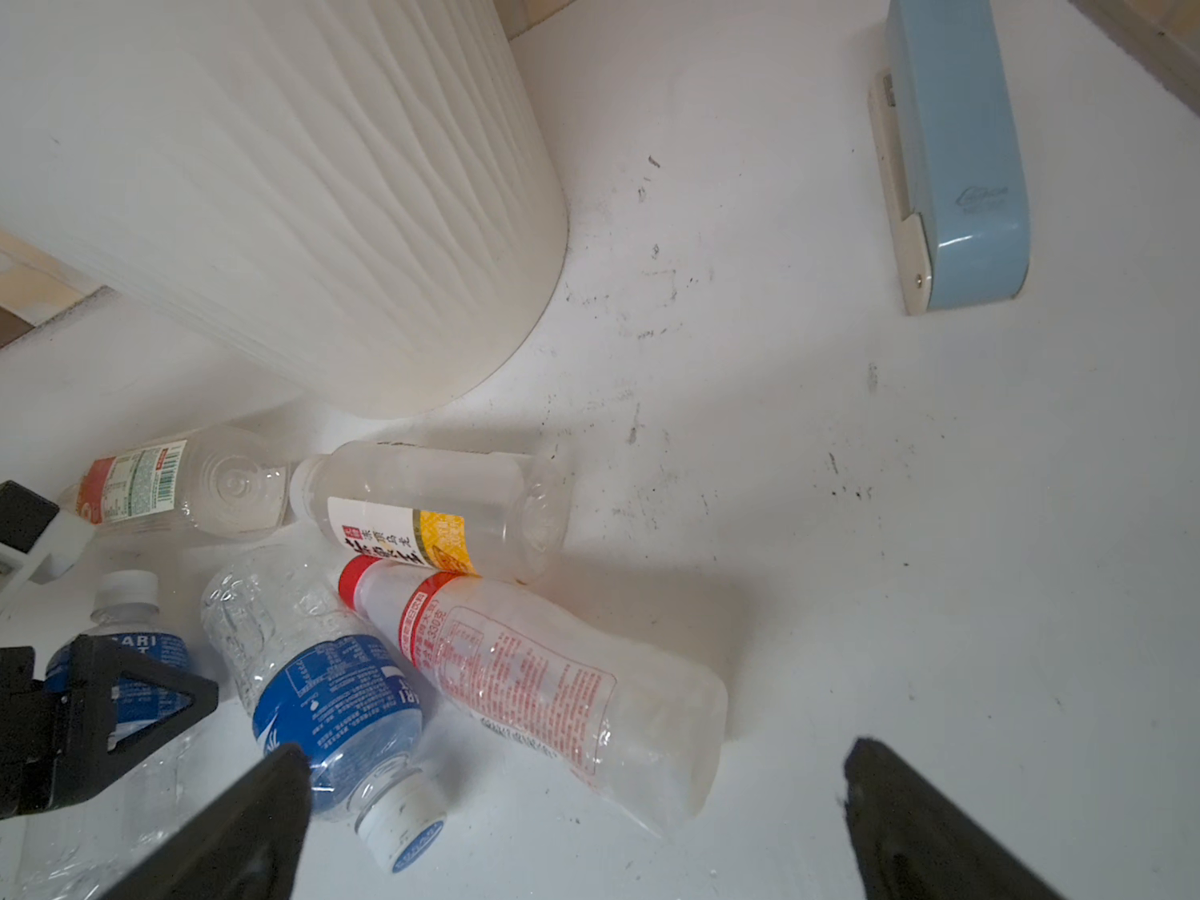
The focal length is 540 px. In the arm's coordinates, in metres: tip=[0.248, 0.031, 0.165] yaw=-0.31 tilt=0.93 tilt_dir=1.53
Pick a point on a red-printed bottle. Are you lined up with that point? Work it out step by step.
Red-printed bottle: pixel (515, 672)
Spot straight below the gripper: (670, 748)
Gap right in the image ≈ -0.059 m
Gap up in the image ≈ 0.024 m
Image right, in the arm's axes = (cos(yaw), sin(yaw)) = (cos(-0.31), sin(-0.31)) = (0.952, -0.305)
Image up, in the arm's axes = (-sin(yaw), cos(yaw)) = (0.305, 0.952)
Move = gap right × image right + gap up × image up = -0.059 × (0.952, -0.305) + 0.024 × (0.305, 0.952) = (-0.049, 0.041) m
Goal = tip + move = (0.248, 0.031) + (-0.049, 0.041) = (0.199, 0.072) m
Distance to move = √((-0.049)² + 0.041²) = 0.064 m
Lined up (within 0.02 m)? 0.064 ≥ 0.02, so no
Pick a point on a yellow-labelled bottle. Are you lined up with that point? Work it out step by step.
Yellow-labelled bottle: pixel (441, 532)
Spot straight below the gripper: (670, 748)
Gap right in the image ≈ -0.101 m
Gap up in the image ≈ 0.082 m
Image right, in the arm's axes = (cos(yaw), sin(yaw)) = (cos(-0.31), sin(-0.31)) = (0.952, -0.305)
Image up, in the arm's axes = (-sin(yaw), cos(yaw)) = (0.305, 0.952)
Move = gap right × image right + gap up × image up = -0.101 × (0.952, -0.305) + 0.082 × (0.305, 0.952) = (-0.071, 0.109) m
Goal = tip + move = (0.248, 0.031) + (-0.071, 0.109) = (0.177, 0.140) m
Distance to move = √((-0.071)² + 0.109²) = 0.130 m
Lined up (within 0.02 m)? 0.130 ≥ 0.02, so no
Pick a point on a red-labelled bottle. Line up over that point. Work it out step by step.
Red-labelled bottle: pixel (142, 491)
Spot straight below the gripper: (670, 748)
Gap right in the image ≈ -0.291 m
Gap up in the image ≈ 0.122 m
Image right, in the arm's axes = (cos(yaw), sin(yaw)) = (cos(-0.31), sin(-0.31)) = (0.952, -0.305)
Image up, in the arm's axes = (-sin(yaw), cos(yaw)) = (0.305, 0.952)
Move = gap right × image right + gap up × image up = -0.291 × (0.952, -0.305) + 0.122 × (0.305, 0.952) = (-0.240, 0.205) m
Goal = tip + move = (0.248, 0.031) + (-0.240, 0.205) = (0.008, 0.236) m
Distance to move = √((-0.240)² + 0.205²) = 0.316 m
Lined up before the move (within 0.02 m)? 0.316 ≥ 0.02, so no
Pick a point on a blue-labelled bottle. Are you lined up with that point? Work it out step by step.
Blue-labelled bottle: pixel (332, 706)
Spot straight below the gripper: (670, 748)
Gap right in the image ≈ -0.145 m
Gap up in the image ≈ 0.014 m
Image right, in the arm's axes = (cos(yaw), sin(yaw)) = (cos(-0.31), sin(-0.31)) = (0.952, -0.305)
Image up, in the arm's axes = (-sin(yaw), cos(yaw)) = (0.305, 0.952)
Move = gap right × image right + gap up × image up = -0.145 × (0.952, -0.305) + 0.014 × (0.305, 0.952) = (-0.134, 0.058) m
Goal = tip + move = (0.248, 0.031) + (-0.134, 0.058) = (0.114, 0.089) m
Distance to move = √((-0.134)² + 0.058²) = 0.146 m
Lined up (within 0.02 m)? 0.146 ≥ 0.02, so no
